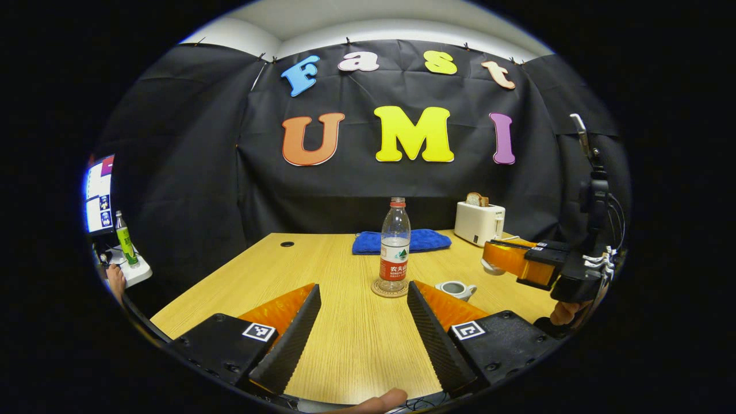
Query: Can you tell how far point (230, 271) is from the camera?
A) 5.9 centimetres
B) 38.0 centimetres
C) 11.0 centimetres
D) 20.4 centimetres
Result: B) 38.0 centimetres
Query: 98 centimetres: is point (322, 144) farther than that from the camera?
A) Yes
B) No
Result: B) No
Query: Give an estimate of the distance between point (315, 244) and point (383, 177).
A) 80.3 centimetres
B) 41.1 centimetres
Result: B) 41.1 centimetres
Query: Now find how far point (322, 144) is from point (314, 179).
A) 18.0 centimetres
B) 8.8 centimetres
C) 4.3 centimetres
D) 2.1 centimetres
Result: A) 18.0 centimetres
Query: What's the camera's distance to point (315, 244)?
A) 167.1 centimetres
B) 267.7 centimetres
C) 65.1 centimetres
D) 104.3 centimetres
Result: C) 65.1 centimetres
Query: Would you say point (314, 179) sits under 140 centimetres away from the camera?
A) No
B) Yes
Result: B) Yes
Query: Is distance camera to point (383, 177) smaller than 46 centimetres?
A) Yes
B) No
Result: B) No
